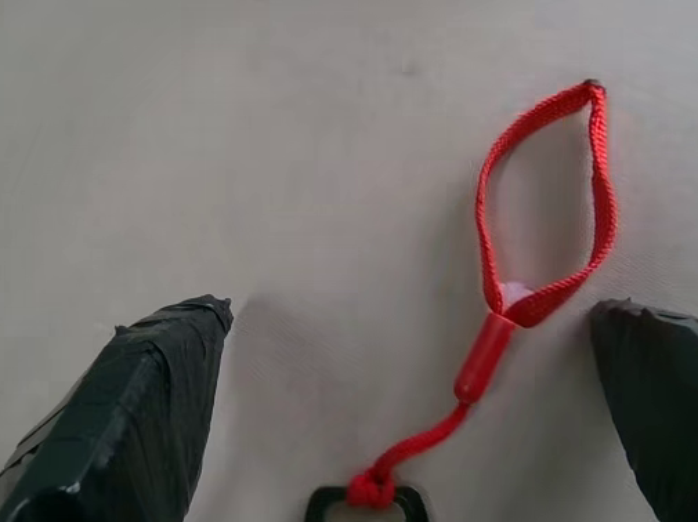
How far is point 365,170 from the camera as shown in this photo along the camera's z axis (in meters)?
0.124

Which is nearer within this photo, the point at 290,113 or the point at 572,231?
the point at 572,231

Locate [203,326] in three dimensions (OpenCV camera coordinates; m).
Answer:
(-0.024, 0.011, 0.089)

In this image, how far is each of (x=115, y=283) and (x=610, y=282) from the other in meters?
0.105

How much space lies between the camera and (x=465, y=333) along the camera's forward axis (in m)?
0.107

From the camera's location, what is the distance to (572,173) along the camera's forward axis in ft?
0.369

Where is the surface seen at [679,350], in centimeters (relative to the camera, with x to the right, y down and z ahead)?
(4.5, 1.2, 7.4)

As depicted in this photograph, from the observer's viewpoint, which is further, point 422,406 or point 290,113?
point 290,113

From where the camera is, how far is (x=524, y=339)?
10.4 cm

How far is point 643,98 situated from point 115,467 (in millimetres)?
121

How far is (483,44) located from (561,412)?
84 mm

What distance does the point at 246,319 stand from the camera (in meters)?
0.116

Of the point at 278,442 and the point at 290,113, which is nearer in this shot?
the point at 278,442

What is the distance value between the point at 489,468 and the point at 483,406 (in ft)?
0.037

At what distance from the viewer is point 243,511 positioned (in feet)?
0.340

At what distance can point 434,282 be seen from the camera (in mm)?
112

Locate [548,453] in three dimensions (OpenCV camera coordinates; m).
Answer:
(0.036, 0.035, 0.098)

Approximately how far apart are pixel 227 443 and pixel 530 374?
61mm

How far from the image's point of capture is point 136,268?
124mm

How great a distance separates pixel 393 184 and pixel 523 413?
0.180 feet

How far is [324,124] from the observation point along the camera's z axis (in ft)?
0.423
